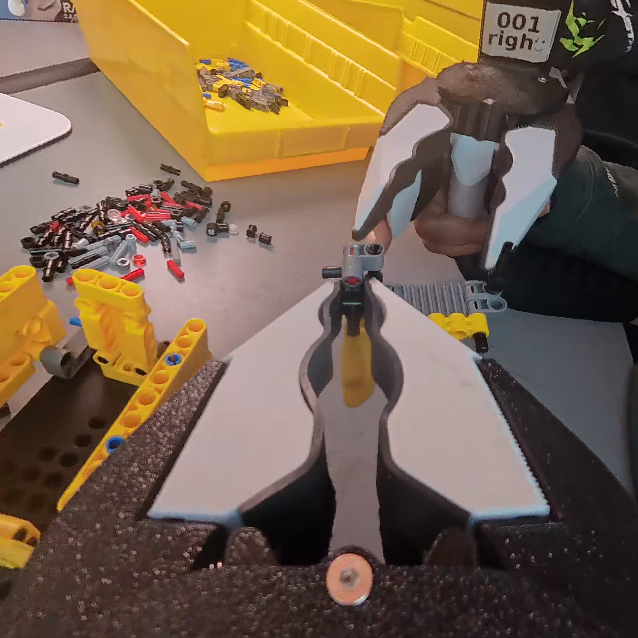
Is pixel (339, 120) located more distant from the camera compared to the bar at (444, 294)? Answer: yes
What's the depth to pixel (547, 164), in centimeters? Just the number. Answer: 18.1
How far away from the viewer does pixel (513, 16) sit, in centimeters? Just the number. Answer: 21.1
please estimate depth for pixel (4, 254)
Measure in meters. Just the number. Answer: 0.261
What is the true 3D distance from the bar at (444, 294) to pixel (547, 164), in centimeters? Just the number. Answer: 7.8
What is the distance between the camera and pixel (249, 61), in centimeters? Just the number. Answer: 55.6
